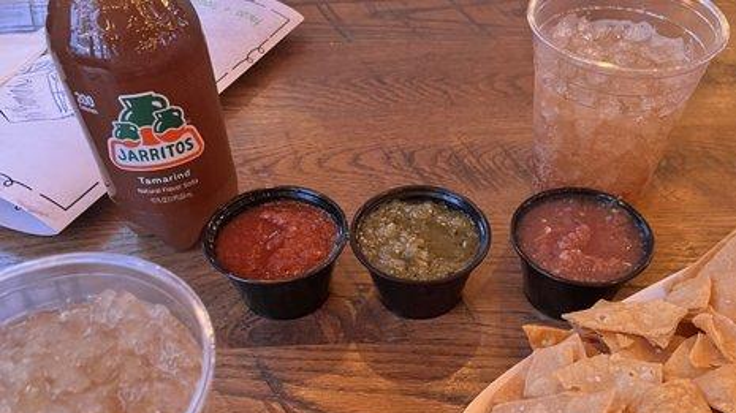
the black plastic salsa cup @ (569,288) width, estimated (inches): 2.5
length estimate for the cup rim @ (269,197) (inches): 2.6
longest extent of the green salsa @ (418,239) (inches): 2.2
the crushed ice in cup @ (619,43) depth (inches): 23.7
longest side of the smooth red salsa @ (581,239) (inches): 2.3
